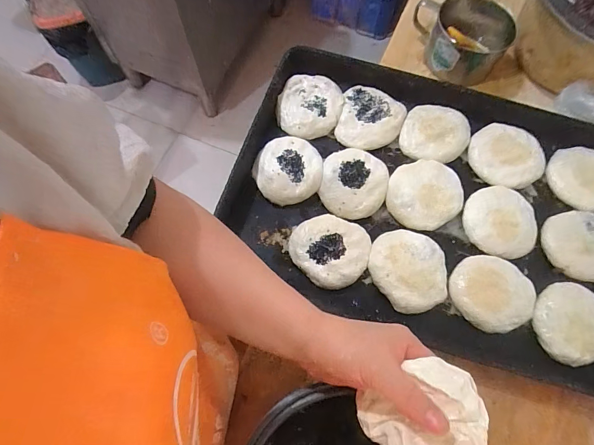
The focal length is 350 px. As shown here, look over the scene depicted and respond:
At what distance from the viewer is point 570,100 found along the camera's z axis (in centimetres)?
57.5

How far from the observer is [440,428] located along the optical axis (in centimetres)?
24.4

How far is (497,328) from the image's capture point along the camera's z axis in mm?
459

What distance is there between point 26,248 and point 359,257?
1.266 ft

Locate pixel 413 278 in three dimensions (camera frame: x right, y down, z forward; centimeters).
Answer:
(16.1, 7.7, 47.7)

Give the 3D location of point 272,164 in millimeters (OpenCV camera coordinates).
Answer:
(-37, -90, 551)

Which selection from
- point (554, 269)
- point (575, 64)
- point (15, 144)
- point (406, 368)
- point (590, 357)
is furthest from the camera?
point (575, 64)

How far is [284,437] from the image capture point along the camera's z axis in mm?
411

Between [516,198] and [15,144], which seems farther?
[516,198]

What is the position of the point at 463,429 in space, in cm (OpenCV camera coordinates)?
(13.1, 16.2, 26.4)

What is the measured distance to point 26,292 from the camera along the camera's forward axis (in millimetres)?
173

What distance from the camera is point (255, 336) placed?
308 millimetres

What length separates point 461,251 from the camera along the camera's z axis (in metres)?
0.520

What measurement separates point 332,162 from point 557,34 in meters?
0.441

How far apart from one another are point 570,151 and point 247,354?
0.614 metres

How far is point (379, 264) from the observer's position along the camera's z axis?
19.45 inches

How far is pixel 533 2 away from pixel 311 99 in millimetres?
436

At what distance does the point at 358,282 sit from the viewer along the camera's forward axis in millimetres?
503

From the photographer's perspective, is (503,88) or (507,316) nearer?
(507,316)

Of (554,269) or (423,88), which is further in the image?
(423,88)

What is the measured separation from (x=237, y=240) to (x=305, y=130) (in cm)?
32.5

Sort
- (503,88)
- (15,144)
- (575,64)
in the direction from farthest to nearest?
(503,88) → (575,64) → (15,144)

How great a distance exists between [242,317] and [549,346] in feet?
1.376
